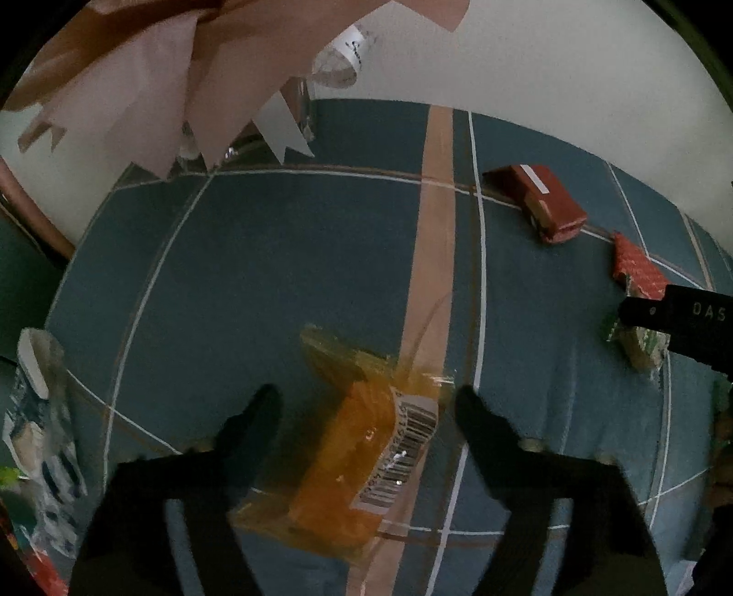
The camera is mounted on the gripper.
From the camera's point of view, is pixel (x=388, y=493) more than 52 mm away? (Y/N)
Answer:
Y
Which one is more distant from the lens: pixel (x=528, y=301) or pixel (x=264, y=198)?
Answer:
Pixel (x=264, y=198) is further away.
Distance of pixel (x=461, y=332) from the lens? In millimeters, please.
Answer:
Pixel (x=461, y=332) sits about 149 mm away.
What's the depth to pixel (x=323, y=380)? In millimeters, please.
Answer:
It's roughly 142 mm from the lens.
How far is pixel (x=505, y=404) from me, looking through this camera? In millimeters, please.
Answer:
Somewhere near 133 mm.
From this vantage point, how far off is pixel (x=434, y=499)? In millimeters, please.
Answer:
Roughly 116 mm from the viewpoint.
